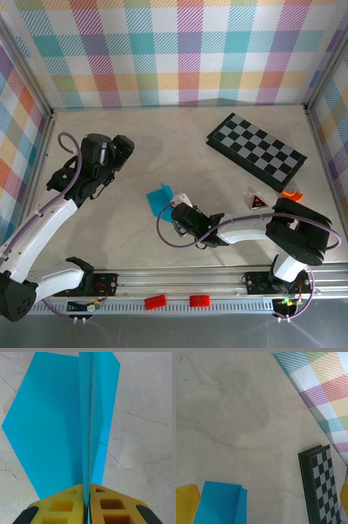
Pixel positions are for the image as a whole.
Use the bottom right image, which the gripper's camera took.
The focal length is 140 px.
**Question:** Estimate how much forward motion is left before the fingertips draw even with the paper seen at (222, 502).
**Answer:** 0.152 meters

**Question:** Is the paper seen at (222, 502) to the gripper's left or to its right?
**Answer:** Left

